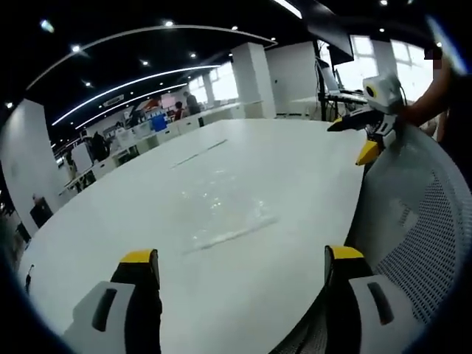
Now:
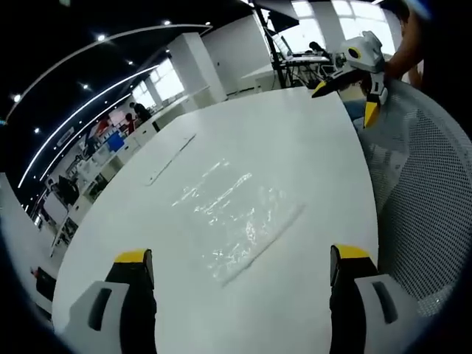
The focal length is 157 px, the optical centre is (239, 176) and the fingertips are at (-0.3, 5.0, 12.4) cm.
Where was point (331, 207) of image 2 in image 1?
[299, 227]
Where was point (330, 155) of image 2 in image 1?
[324, 186]
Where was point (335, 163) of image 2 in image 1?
[325, 193]
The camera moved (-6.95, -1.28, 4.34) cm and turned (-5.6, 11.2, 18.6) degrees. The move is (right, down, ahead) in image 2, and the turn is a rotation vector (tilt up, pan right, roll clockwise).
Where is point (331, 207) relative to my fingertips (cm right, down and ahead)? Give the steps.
Same point in image 1: (299, 227)
Lens distortion: too large to triangulate
Depth ≈ 20.2 cm
Right of the camera ≈ 13.7 cm
Down from the camera ≈ 4.6 cm
Offset = (right, down, depth) − fingertips = (13.7, 4.6, 20.2) − (-0.3, 5.0, 12.4) = (14.0, -0.4, 7.8) cm
Between the fingers? no
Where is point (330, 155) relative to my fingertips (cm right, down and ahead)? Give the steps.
Same point in image 1: (324, 186)
Lens distortion: too large to triangulate
Depth ≈ 27.7 cm
Right of the camera ≈ 18.4 cm
Down from the camera ≈ -4.4 cm
Offset = (right, down, depth) − fingertips = (18.4, -4.4, 27.7) − (-0.3, 5.0, 12.4) = (18.7, -9.4, 15.3) cm
Between the fingers? no
